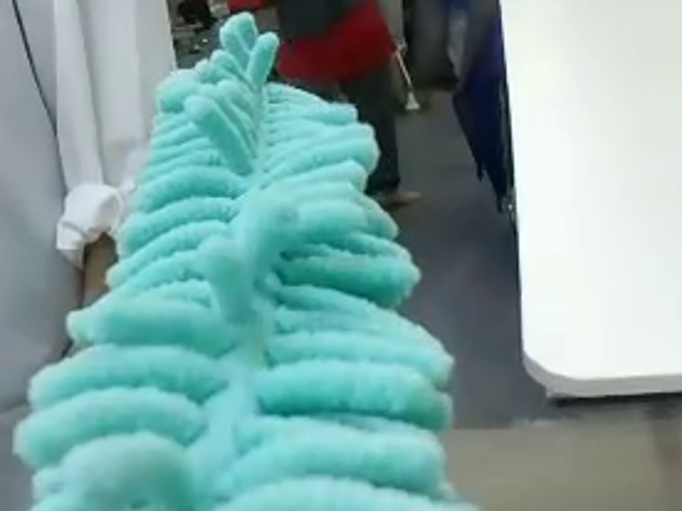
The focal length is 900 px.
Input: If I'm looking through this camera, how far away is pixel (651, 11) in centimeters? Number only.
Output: 128
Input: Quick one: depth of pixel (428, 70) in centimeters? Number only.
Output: 347
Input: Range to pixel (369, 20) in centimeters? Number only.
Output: 245
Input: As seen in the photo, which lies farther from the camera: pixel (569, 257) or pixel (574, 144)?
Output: pixel (574, 144)
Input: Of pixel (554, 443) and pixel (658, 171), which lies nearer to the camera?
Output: pixel (658, 171)
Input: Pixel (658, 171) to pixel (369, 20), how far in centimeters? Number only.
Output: 176
